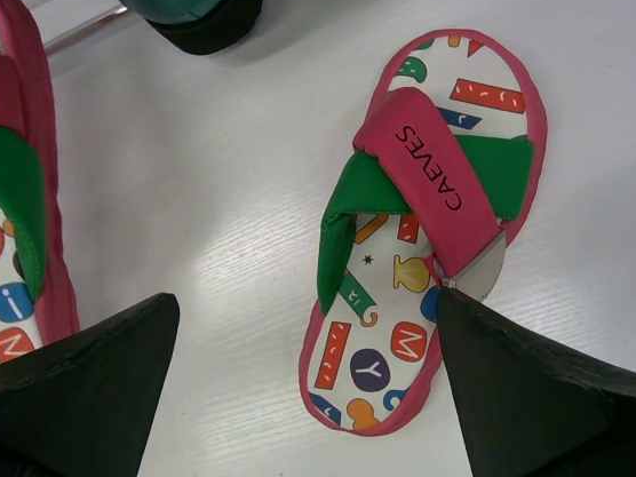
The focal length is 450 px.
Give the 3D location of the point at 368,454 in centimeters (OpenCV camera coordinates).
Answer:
(3.5, 15.0, 31.1)

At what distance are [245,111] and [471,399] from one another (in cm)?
25.9

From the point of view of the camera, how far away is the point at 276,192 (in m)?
0.317

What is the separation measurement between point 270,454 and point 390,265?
17.0cm

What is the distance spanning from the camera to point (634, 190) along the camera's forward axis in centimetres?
27.2

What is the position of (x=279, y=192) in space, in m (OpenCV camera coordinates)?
(-0.027, -0.032, 0.317)

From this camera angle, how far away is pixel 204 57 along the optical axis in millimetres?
324

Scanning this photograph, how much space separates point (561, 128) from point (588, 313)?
117mm

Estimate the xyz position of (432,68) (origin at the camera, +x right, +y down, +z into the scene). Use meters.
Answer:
(0.066, -0.098, 0.260)

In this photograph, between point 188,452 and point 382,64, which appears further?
point 188,452

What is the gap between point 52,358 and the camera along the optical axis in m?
0.090

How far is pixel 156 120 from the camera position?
0.333 m

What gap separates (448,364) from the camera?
0.445 feet

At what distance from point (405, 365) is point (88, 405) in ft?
0.671

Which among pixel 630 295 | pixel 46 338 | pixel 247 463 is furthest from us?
pixel 247 463

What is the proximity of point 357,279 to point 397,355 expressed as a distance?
51 mm

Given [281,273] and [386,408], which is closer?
[386,408]

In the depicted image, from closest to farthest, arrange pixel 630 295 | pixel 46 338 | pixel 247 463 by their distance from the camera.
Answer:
pixel 46 338 < pixel 630 295 < pixel 247 463

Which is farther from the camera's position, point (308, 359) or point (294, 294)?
point (294, 294)

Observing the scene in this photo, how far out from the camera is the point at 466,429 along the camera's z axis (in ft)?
0.396

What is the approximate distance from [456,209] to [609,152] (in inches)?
5.20

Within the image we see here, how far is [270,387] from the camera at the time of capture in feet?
1.062

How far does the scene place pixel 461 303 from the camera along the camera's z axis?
12.5 centimetres
